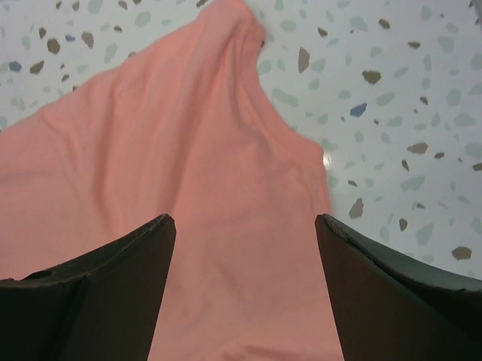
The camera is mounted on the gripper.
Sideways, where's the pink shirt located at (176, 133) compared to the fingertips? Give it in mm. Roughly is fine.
left 74
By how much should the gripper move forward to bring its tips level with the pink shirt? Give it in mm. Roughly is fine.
164
